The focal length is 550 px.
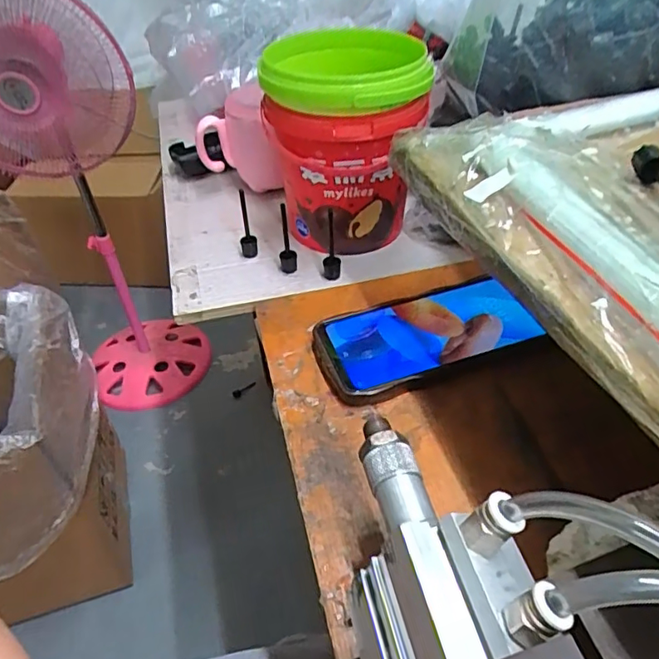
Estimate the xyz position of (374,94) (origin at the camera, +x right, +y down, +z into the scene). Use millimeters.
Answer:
(32, -165, 388)

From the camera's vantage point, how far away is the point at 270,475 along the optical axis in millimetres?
1150

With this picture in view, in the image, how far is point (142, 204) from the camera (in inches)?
53.50

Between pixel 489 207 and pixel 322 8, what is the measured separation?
18.71 inches

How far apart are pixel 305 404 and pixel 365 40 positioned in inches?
11.75

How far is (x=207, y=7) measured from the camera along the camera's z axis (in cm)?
60.0

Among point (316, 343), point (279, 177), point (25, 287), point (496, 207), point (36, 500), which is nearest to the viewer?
point (496, 207)

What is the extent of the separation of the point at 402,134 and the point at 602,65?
165mm

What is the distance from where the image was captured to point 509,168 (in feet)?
0.929

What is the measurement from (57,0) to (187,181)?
1.535 ft

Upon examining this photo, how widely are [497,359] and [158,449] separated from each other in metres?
1.012

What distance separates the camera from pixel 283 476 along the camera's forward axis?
114.1 centimetres

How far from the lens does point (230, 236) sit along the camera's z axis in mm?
518

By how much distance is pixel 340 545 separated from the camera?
293 mm

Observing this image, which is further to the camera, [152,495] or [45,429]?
[152,495]

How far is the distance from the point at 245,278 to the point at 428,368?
0.614 ft

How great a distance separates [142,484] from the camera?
116.1cm

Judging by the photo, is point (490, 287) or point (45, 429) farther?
point (45, 429)

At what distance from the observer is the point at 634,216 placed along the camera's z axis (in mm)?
255

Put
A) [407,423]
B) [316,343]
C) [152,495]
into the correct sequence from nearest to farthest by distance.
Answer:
[407,423] < [316,343] < [152,495]

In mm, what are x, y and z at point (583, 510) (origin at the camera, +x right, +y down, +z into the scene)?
(79, 57, 173)

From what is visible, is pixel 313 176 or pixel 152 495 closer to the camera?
pixel 313 176

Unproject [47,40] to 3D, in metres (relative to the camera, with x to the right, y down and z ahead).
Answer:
(-0.458, -0.470, 0.899)
